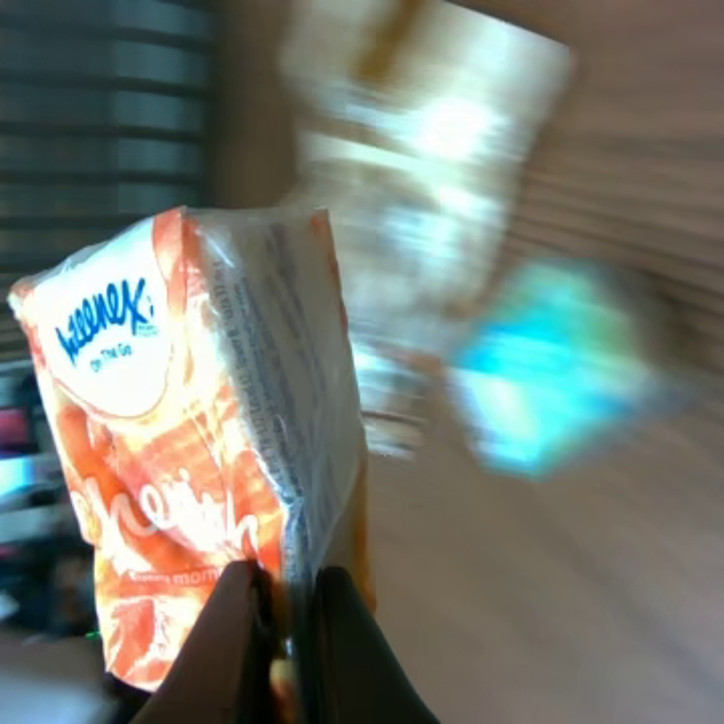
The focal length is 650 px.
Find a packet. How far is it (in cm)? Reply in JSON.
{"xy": [184, 322], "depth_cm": 8.8}
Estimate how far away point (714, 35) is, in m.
0.183
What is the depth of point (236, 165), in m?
0.523
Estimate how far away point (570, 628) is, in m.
0.249
